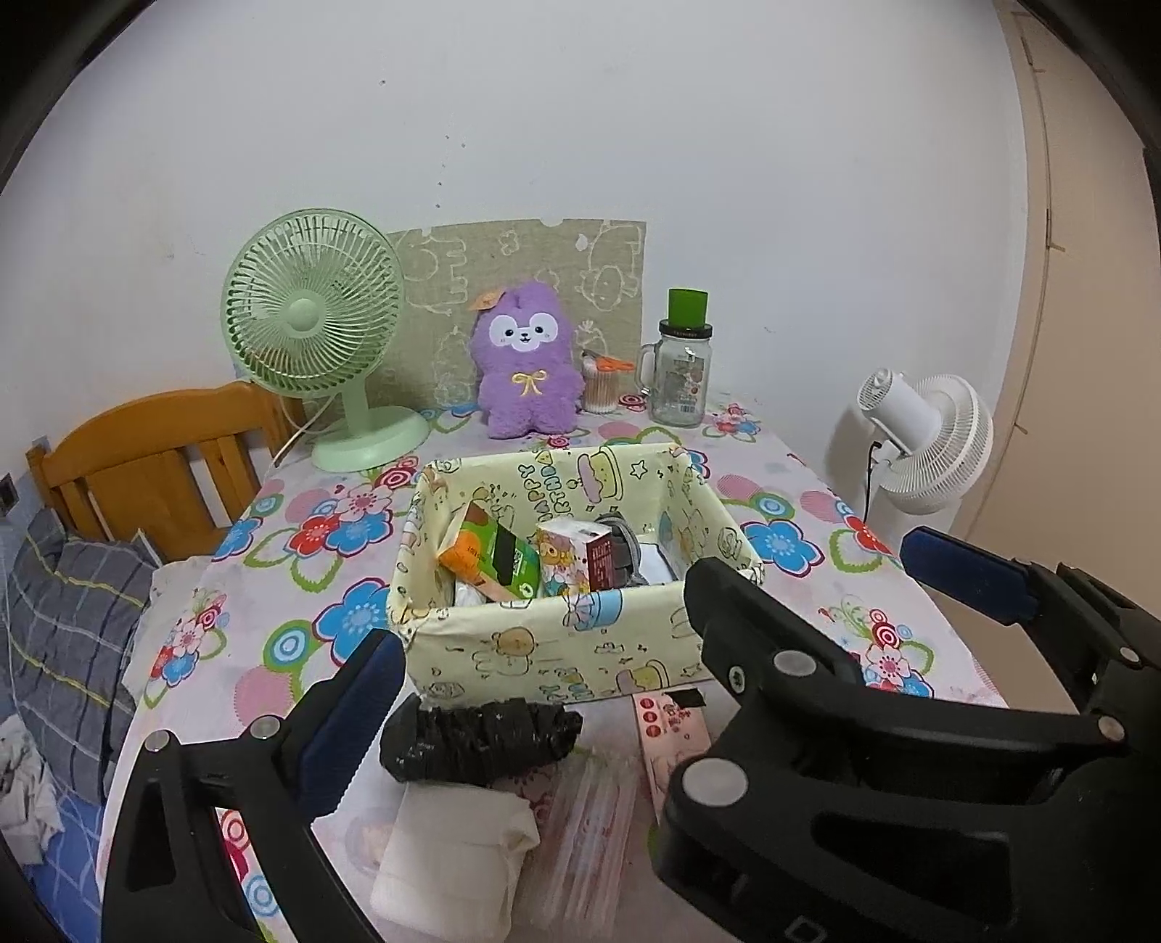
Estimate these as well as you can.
Prompt: Would the purple bunny toy located at (522, 342) be too wide to fit between fingers spread 5.1 centimetres apart?
A) No
B) Yes
Response: B) Yes

Prompt: Pretend the robot grabs the green fan located at (312, 296) and brings it to the purple bunny toy located at (522, 342). Does the gripper carry it left or right in the frame?
A) right
B) left
Response: A) right

Prompt: To get to the purple bunny toy located at (522, 342), which way along the depth axis does the green fan located at (312, 296) move, closer to the camera or farther from it?
A) farther
B) closer
Response: A) farther

